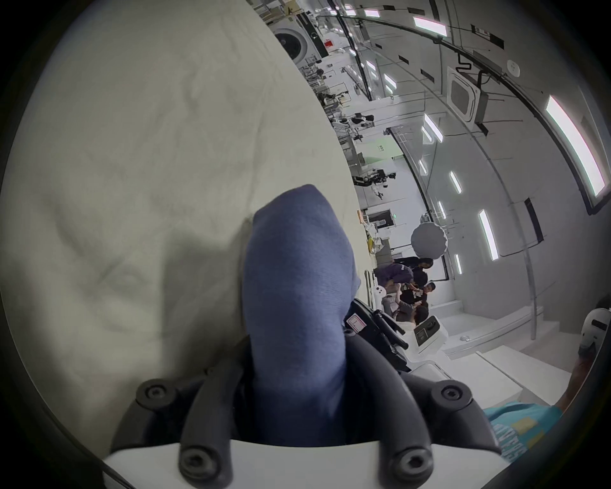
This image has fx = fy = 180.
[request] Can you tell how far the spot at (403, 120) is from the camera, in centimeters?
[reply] 542
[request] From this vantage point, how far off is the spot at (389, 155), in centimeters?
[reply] 464
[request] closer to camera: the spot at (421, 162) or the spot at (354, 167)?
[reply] spot at (354, 167)
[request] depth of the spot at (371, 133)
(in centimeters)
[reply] 620
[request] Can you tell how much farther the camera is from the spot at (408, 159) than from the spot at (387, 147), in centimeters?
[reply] 357
